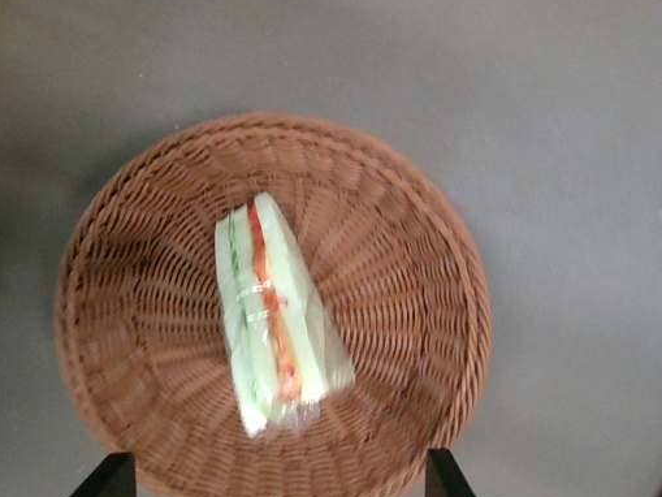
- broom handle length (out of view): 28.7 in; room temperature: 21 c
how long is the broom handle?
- 28.7 in
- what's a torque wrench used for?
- tightening bolts to a set torque
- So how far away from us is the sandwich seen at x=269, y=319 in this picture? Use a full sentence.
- The sandwich seen at x=269, y=319 appears at a camera distance of 29.0 cm.
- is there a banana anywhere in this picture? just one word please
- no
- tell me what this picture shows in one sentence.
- a wrapped sandwich lies in a round woven basket on a plain grey surface, with two dark gripper tips at the bottom edge.
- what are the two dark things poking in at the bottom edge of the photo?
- they look like the tips of the gripper's fingers.
